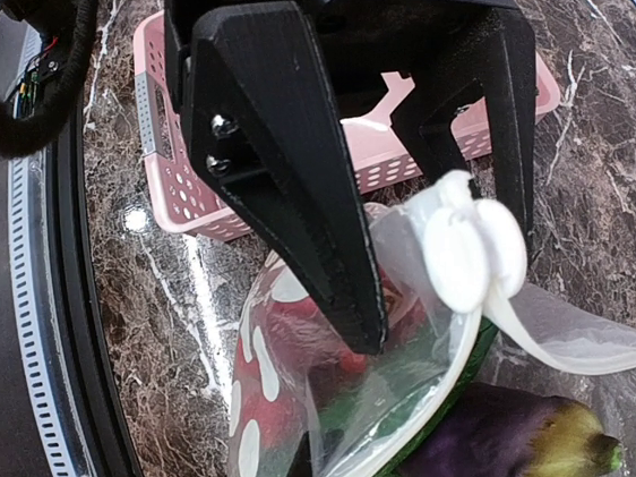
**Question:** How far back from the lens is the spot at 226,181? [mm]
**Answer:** around 102 mm

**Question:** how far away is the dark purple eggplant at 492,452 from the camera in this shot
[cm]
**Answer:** around 12.8 cm

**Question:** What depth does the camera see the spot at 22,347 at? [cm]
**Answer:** around 32.4 cm

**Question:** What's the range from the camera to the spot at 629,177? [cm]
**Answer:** around 28.8 cm

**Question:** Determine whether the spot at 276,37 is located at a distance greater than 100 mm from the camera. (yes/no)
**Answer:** no

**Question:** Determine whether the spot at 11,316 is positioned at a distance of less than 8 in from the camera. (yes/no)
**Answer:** no

